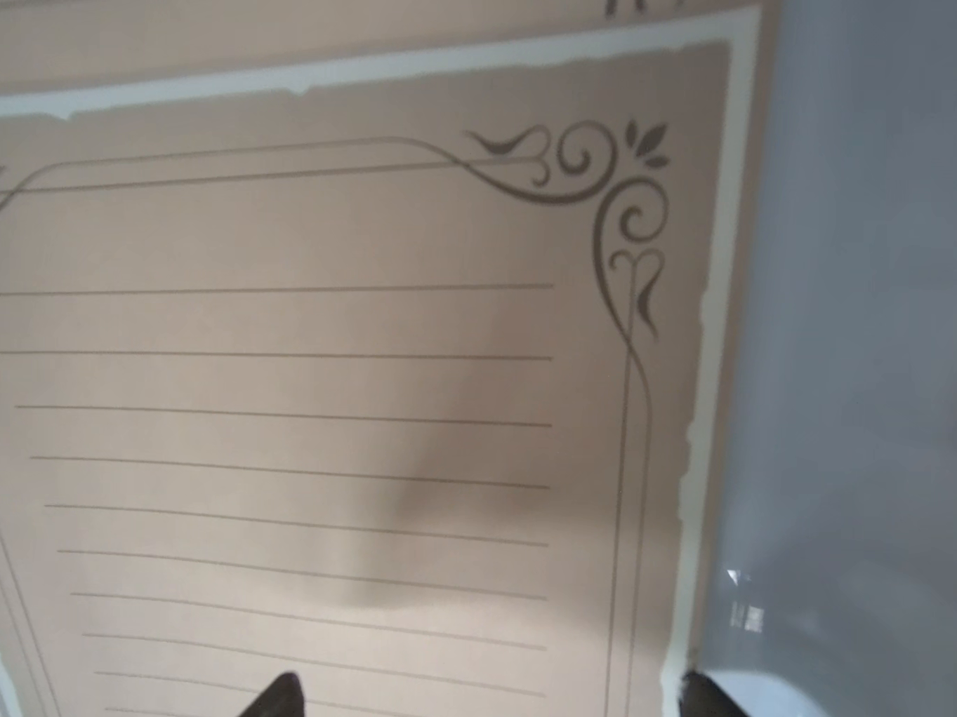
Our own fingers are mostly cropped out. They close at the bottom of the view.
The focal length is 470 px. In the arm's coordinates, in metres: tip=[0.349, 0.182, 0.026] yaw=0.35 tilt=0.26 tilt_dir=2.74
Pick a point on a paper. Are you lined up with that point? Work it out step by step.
Paper: pixel (295, 349)
Where the gripper would land: (501, 652)
Gap right in the image: about -0.043 m
Gap up in the image: about 0.061 m
Image right, in the arm's axes = (cos(yaw), sin(yaw)) = (cos(0.35), sin(0.35)) = (0.939, 0.343)
Image up, in the arm's axes = (-sin(yaw), cos(yaw)) = (-0.343, 0.939)
Move = gap right * image right + gap up * image up = -0.043 * (0.939, 0.343) + 0.061 * (-0.343, 0.939) = (-0.061, 0.043) m
New position = tip + move = (0.349, 0.182) + (-0.061, 0.043) = (0.288, 0.225) m
Length of the move = sqrt((-0.061)^2 + 0.043^2) = 0.075 m
Lined up (within 0.02 m)? 0.075 >= 0.02, so no
